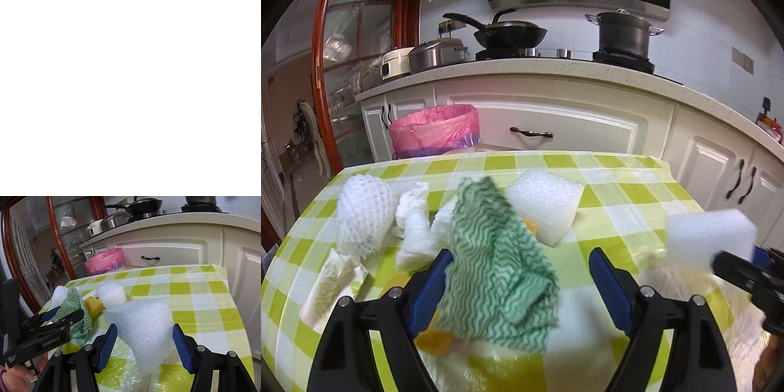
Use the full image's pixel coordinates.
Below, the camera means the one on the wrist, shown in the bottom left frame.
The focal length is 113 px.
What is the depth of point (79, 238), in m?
1.262
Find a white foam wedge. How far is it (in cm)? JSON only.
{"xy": [145, 329], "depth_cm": 9.7}
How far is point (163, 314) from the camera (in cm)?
10.6
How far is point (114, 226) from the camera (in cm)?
95.6
